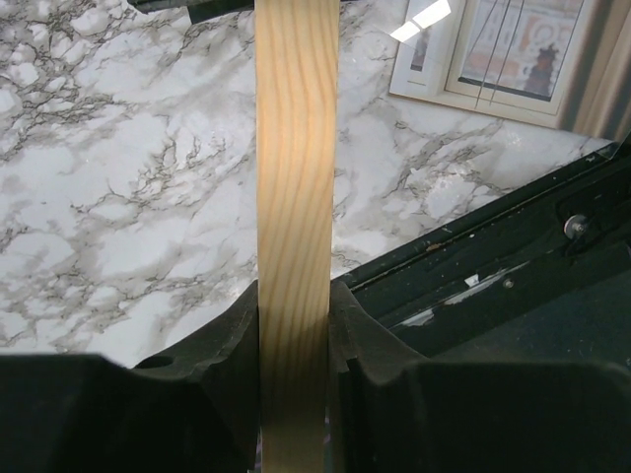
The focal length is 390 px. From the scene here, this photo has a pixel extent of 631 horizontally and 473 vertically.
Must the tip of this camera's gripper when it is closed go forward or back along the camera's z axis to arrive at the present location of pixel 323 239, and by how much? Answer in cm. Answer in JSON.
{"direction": "back", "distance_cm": 3.9}

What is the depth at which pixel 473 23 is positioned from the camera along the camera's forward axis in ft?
1.26

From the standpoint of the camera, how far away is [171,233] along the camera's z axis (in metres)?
0.45

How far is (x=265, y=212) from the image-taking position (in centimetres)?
10.6

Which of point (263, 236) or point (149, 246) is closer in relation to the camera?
point (263, 236)

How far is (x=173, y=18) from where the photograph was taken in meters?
0.39

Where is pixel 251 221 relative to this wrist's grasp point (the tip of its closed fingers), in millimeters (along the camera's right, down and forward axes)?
(-70, -42, 297)

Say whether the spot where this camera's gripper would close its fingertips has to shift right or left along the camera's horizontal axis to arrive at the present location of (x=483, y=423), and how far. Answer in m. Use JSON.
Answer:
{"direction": "right", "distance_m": 0.020}

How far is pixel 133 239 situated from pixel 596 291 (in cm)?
55.7

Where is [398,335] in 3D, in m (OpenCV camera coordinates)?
(0.100, 0.117, 0.478)

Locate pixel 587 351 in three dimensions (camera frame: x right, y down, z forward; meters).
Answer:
(0.338, 0.138, 0.480)

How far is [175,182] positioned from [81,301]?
0.20 metres

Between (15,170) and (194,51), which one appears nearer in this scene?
(194,51)

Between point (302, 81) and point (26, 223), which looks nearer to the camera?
point (302, 81)

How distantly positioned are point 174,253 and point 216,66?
0.709ft

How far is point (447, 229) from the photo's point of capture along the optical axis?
0.45m

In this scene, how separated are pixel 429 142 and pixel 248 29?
8.78 inches

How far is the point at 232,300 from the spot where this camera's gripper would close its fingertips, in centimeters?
34.4

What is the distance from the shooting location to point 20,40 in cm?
40.1

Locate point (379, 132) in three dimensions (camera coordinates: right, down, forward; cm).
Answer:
(6.6, -11.8, 41.8)

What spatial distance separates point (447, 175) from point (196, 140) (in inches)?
11.02

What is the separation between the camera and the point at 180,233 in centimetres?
45.2

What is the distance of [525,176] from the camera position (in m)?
0.43

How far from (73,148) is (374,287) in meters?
0.38

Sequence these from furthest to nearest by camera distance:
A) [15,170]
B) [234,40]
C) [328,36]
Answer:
[15,170]
[234,40]
[328,36]

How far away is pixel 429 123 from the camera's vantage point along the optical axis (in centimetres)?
41.4

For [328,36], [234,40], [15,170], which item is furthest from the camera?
[15,170]
